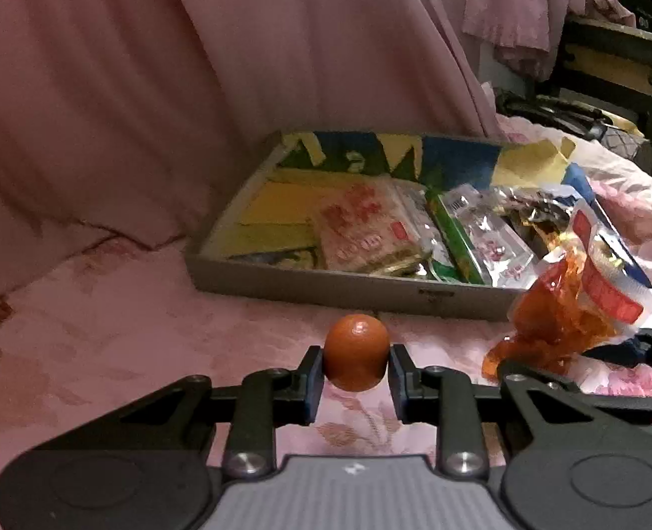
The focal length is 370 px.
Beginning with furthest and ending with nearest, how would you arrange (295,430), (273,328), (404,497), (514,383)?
(273,328)
(295,430)
(514,383)
(404,497)

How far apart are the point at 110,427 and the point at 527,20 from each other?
0.765 m

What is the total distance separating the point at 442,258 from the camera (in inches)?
10.56

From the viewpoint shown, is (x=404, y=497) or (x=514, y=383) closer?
(x=404, y=497)

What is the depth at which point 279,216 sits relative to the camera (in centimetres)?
34.7

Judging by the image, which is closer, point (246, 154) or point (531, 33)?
point (246, 154)

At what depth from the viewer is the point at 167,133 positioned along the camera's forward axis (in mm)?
378

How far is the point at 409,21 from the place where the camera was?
32.4 cm

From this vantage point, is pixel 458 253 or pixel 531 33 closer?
pixel 458 253

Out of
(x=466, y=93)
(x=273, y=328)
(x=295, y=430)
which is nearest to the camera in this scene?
(x=295, y=430)

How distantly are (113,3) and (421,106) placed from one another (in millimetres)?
382

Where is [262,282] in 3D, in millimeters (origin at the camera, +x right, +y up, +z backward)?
(-44, -12, -255)

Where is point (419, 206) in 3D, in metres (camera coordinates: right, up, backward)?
(0.083, 0.053, -0.325)

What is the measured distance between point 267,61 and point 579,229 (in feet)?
1.163

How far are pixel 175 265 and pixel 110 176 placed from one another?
0.492 ft

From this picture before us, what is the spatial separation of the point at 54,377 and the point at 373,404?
0.681ft

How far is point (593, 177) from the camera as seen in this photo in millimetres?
328

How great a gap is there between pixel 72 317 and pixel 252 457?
25.1 centimetres

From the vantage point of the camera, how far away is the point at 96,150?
1.072ft

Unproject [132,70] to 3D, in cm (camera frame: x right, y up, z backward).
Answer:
(-21.4, 20.8, -32.2)

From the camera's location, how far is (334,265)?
26.0 centimetres

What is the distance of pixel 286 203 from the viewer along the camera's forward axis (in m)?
0.366

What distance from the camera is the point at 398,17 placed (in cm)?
32.8
